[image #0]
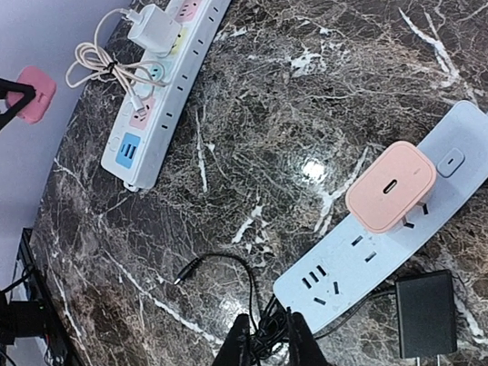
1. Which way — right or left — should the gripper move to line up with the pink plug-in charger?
right
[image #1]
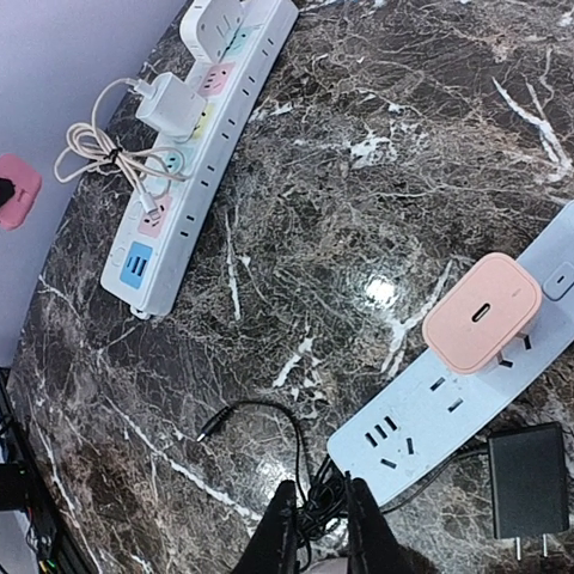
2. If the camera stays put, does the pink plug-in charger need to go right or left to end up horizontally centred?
left
